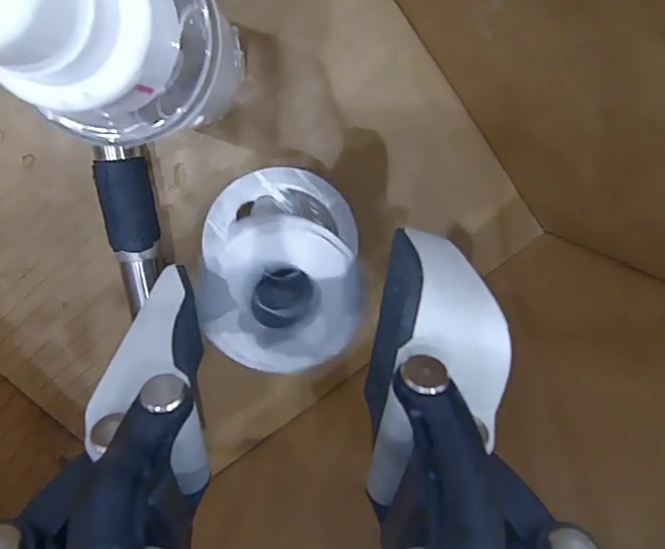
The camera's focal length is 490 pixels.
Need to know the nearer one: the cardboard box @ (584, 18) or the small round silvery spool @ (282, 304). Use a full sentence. Between the small round silvery spool @ (282, 304) and the cardboard box @ (584, 18), the nearer to the camera turns out to be the cardboard box.
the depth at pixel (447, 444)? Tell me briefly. Pixel (447, 444) lies at roughly 7.8 centimeters from the camera.
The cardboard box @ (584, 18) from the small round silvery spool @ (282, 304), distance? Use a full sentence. Measured in 3D, the distance from the cardboard box @ (584, 18) to the small round silvery spool @ (282, 304) is 10.2 centimeters.
